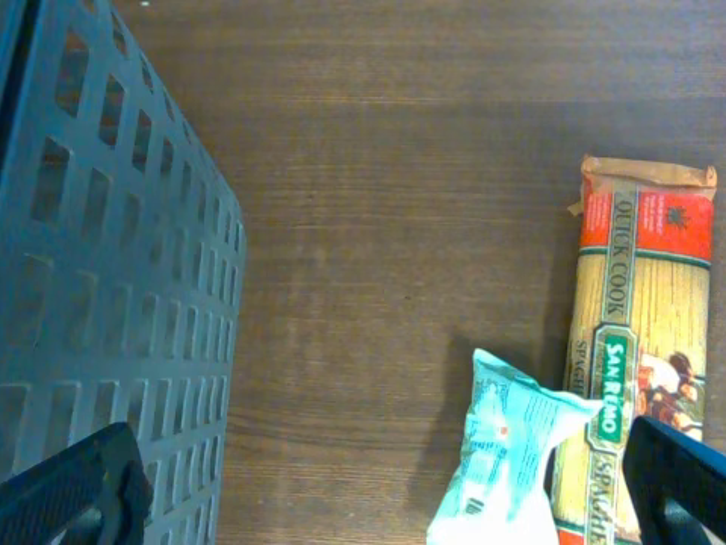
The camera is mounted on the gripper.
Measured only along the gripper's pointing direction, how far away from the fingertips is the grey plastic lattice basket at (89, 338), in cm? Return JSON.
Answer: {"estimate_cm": 7.1}
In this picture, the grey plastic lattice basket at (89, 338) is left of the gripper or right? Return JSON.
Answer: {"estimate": "left"}
